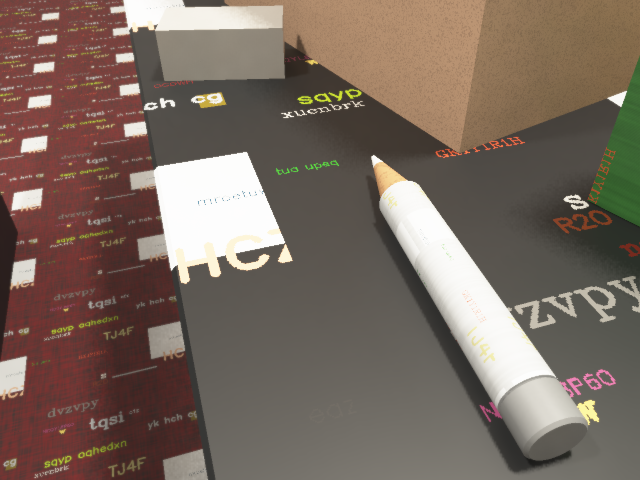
- the block located at (221,43) vs the marker located at (481,324) nearer: The marker.
- more distant: the spot at (380,230) or the spot at (341,44): The spot at (341,44).
- the spot at (292,269) or the spot at (237,374) farther away: The spot at (292,269).
- which farther the spot at (208,26) or the spot at (453,341): The spot at (208,26).
- depth of the spot at (461,177): 9.9 in.
- the marker located at (481,324) → the block located at (221,43) length: 8.9 in.
